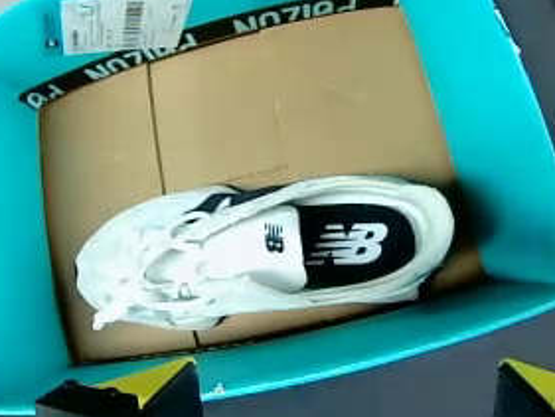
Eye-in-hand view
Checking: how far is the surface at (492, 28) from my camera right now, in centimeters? about 20.3 cm
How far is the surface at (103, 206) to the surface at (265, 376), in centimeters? about 25.1 cm
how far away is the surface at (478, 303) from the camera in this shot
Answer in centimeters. about 23.0 cm
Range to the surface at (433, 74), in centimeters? about 32.5 cm
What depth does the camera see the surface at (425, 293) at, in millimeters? about 318 mm
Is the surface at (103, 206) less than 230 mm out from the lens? nope
